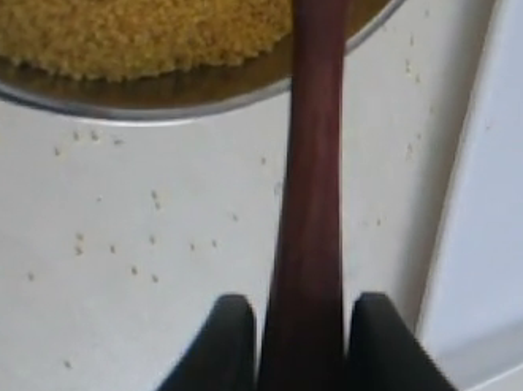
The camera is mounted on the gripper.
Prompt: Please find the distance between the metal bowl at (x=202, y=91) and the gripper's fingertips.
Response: 5.5 cm.

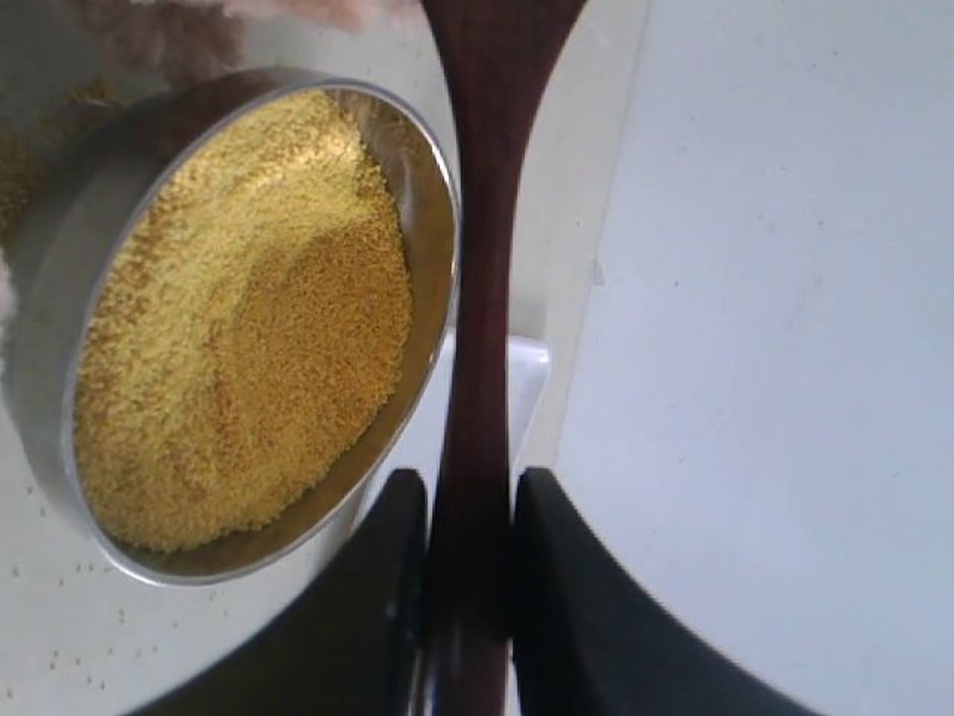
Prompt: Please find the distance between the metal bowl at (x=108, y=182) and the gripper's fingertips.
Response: 9.8 cm.

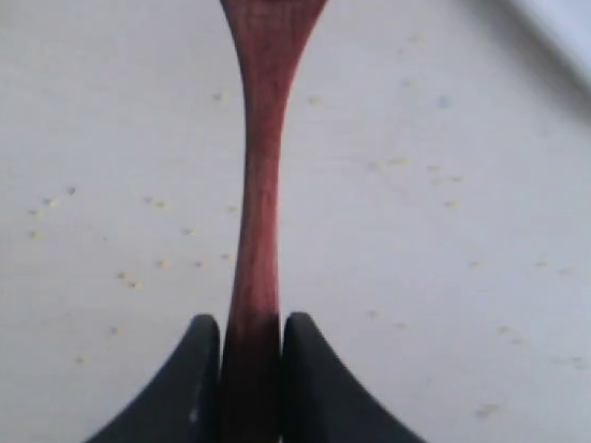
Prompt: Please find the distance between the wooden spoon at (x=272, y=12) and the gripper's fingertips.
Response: 7.3 cm.

